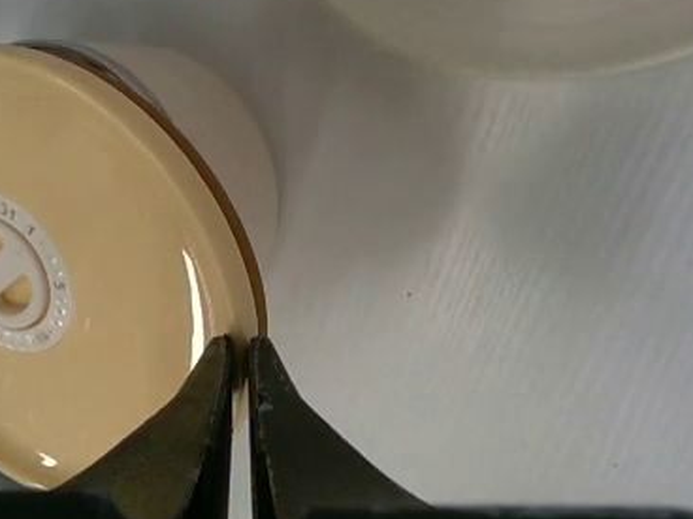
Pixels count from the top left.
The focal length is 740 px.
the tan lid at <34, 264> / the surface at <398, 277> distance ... 13.2 cm.
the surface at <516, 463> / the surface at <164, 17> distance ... 20.2 cm.
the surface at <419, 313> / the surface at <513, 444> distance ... 5.4 cm.
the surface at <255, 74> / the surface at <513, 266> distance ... 11.0 cm.
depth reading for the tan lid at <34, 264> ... 15.9 cm.
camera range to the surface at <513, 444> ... 25.7 cm.
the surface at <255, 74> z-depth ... 25.9 cm.
